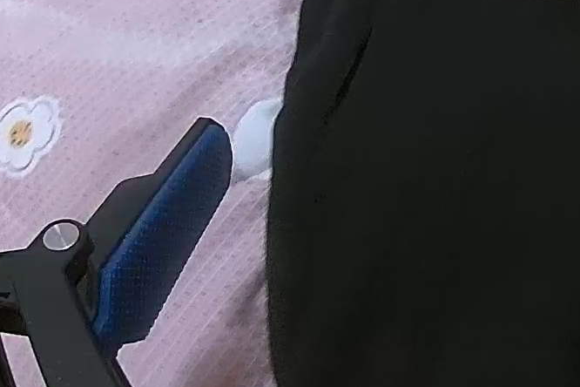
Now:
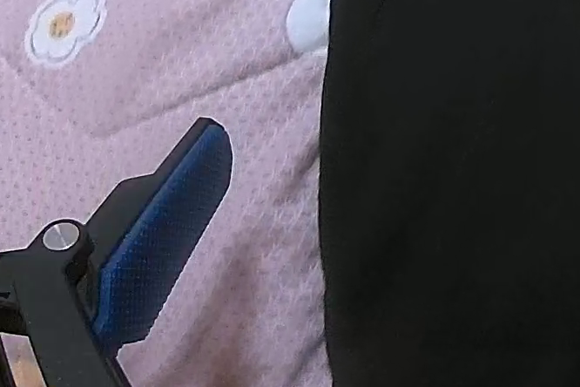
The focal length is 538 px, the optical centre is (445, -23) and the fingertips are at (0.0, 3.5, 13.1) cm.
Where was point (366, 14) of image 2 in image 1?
[311, 135]
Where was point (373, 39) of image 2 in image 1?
[318, 162]
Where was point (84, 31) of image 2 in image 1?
[41, 142]
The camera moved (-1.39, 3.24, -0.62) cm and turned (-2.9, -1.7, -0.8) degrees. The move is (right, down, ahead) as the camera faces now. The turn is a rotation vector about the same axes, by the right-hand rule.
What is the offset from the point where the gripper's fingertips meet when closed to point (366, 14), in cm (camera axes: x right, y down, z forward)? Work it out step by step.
In image 1: (311, 135)
Lens distortion: too large to triangulate
Estimated depth ≈ 17.0 cm
Right of the camera = (x - centre x) · depth / focal length = (366 - 445) · 17.0 / 538 = -2.5 cm
Down from the camera = (y - centre y) · depth / focal length = (14 - (-23)) · 17.0 / 538 = 1.2 cm
Offset = (right, down, depth) - fingertips = (-2.5, 1.2, 17.0) - (0.0, 3.5, 13.1) = (-2.5, -2.3, 3.9) cm
Between the fingers? no
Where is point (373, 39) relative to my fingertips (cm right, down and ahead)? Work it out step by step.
In image 1: (318, 162)
Lens distortion: too large to triangulate
Estimated depth ≈ 16.6 cm
Right of the camera = (x - centre x) · depth / focal length = (373 - 445) · 16.6 / 538 = -2.2 cm
Down from the camera = (y - centre y) · depth / focal length = (39 - (-23)) · 16.6 / 538 = 1.9 cm
Offset = (right, down, depth) - fingertips = (-2.2, 1.9, 16.6) - (0.0, 3.5, 13.1) = (-2.2, -1.6, 3.5) cm
Between the fingers? no
